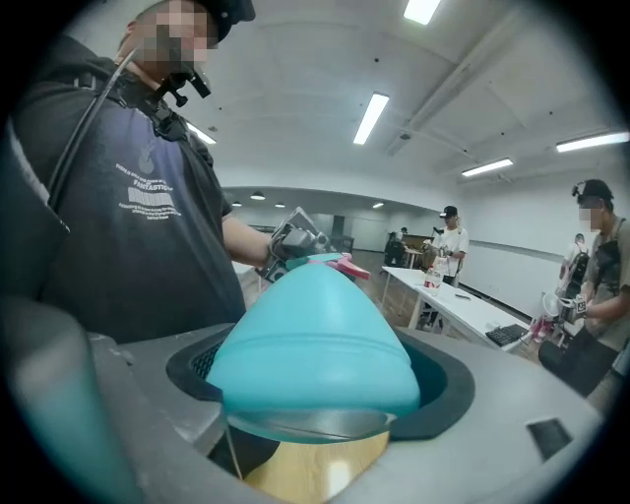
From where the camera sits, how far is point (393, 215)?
732.7 centimetres

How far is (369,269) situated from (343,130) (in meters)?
5.57

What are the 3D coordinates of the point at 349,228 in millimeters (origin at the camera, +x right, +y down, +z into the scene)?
(2012, -1199, 7723)

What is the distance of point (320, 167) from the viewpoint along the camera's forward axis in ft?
15.98

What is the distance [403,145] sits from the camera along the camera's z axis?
3740 mm

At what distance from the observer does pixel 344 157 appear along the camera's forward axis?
466.6cm

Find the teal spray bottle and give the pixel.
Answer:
(316,346)

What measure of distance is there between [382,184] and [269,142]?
4.35 m

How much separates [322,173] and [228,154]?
3674mm

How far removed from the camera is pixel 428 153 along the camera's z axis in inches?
144.94

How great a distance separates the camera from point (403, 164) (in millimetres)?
4584

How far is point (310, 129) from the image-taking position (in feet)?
13.38

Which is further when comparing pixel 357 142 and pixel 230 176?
pixel 230 176

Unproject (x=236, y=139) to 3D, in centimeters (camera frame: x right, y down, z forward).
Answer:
(-273.3, -409.7, 437.1)

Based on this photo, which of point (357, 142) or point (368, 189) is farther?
point (368, 189)

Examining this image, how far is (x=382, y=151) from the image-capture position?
14.508 feet

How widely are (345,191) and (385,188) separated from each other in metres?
1.54

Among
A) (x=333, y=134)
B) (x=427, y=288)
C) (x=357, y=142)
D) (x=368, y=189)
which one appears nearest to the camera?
(x=427, y=288)
